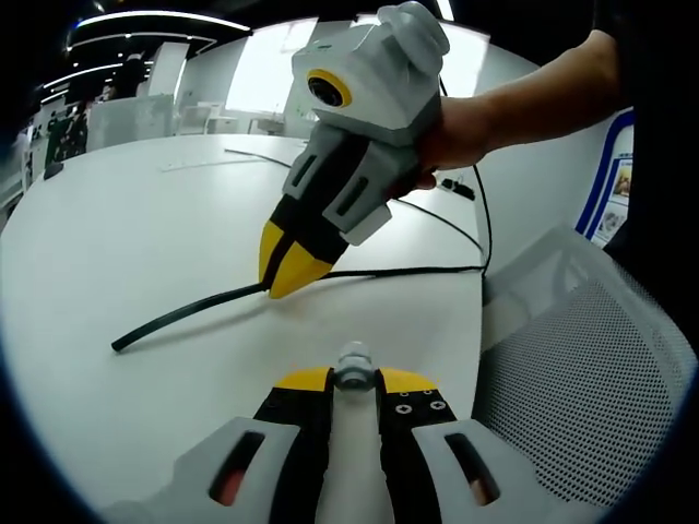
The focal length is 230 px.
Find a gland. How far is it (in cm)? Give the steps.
Location: (354, 362)
Endpoints: (335, 365), (374, 367)
Span in the image = √((374 - 335)² + (367 - 365)²) = 39 px
Actual span ≈ 2.0 cm
Distance = focal length · actual span / span in the image = 230 · 2.0 / 39 = 11.8 cm
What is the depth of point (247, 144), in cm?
74.3
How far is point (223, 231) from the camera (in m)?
0.223
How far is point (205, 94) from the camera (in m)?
3.464
